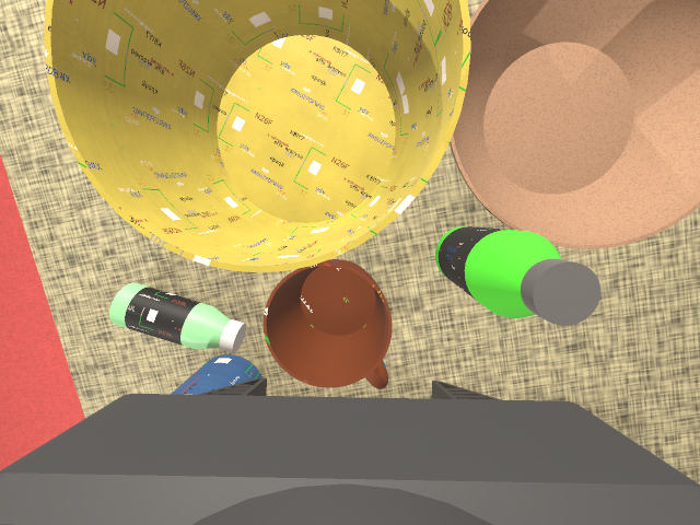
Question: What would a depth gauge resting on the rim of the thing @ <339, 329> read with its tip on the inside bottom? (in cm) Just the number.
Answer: 8.4

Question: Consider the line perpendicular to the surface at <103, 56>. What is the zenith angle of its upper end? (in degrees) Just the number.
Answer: 89

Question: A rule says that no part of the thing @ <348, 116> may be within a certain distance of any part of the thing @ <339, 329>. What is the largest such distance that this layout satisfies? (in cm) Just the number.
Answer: 0.6

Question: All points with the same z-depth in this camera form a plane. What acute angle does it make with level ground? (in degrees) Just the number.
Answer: 8

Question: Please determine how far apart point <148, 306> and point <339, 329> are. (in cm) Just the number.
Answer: 17.9

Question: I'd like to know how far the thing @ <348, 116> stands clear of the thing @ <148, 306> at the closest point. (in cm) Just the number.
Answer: 8.9

